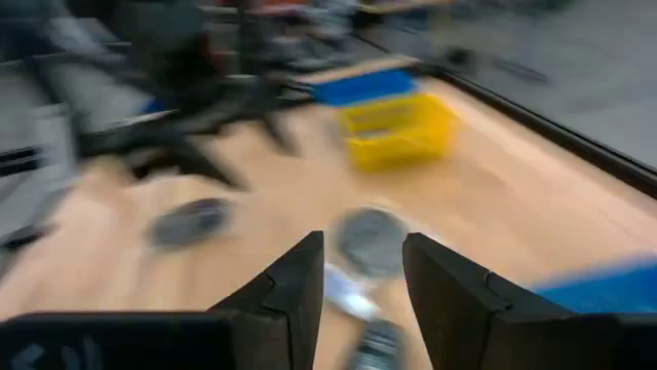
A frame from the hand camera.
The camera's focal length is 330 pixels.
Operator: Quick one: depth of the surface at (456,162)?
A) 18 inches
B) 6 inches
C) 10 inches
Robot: A)
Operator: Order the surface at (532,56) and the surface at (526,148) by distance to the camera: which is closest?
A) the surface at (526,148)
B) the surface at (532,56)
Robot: A)
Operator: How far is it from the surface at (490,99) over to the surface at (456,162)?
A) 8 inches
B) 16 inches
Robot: A)
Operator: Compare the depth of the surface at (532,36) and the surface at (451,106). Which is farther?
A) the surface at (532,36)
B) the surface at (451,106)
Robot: A)
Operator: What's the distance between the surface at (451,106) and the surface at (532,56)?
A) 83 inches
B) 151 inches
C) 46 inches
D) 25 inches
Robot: A)
